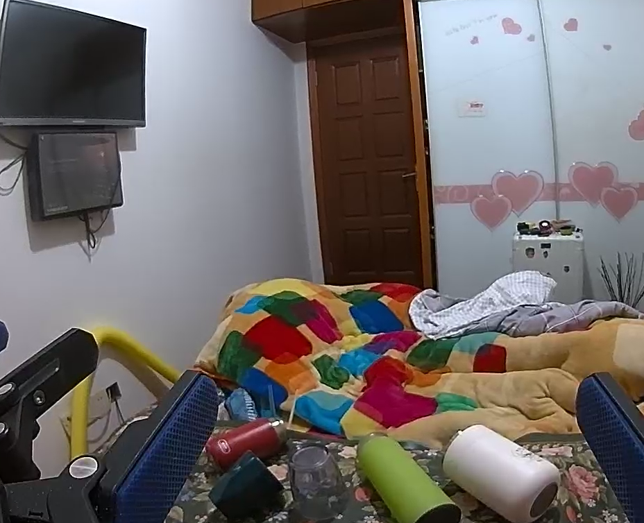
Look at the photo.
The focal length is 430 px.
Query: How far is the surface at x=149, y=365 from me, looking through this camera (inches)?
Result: 66 inches
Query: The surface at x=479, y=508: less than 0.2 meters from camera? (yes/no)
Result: no
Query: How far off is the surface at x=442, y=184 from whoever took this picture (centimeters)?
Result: 230 centimeters
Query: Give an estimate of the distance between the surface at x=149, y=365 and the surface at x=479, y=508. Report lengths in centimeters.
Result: 155 centimeters
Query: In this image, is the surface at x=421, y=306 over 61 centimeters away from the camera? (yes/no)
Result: yes
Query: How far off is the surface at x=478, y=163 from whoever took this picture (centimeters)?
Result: 219 centimeters
